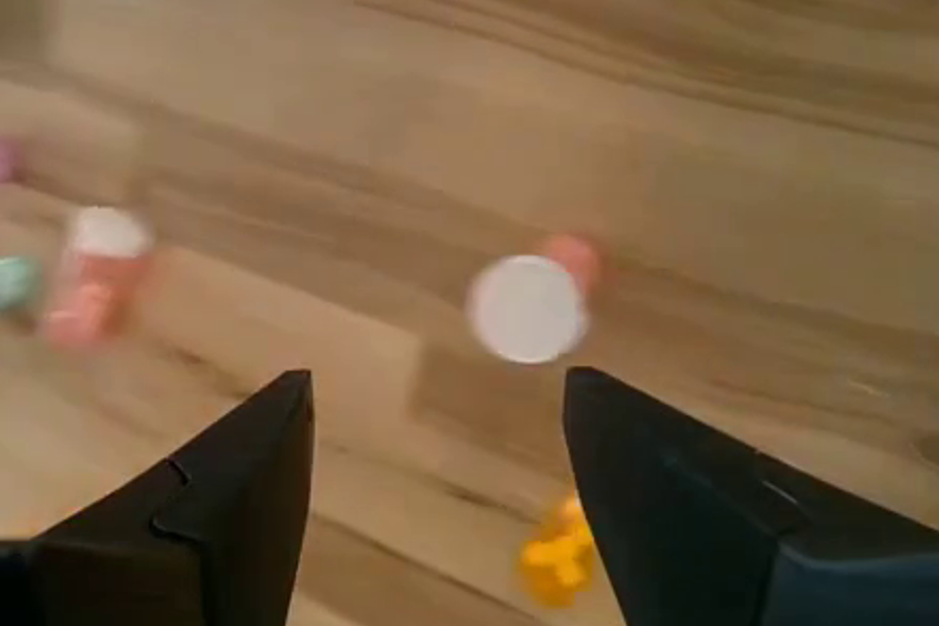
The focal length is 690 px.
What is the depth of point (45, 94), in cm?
29.8
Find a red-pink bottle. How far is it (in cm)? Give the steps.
Location: (524, 305)
Edges: (518, 257), (565, 352)
Size in pixels = sqrt((565 - 518)^2 + (352 - 257)^2) = 106 px
Physical size: about 2.6 cm
Depth = focal length * physical size / size in pixels = 690 * 2.6 / 106 = 16.9 cm
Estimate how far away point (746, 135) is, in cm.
19.9
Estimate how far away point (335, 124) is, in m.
0.248
